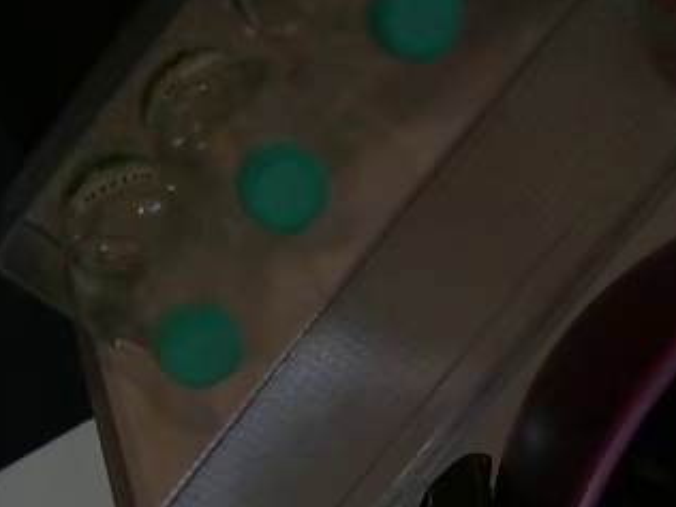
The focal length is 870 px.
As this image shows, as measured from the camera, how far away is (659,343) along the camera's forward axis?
0.08 metres

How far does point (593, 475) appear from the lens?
2.92 inches

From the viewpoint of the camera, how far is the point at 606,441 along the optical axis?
75 mm

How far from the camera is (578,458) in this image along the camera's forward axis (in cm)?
7.7
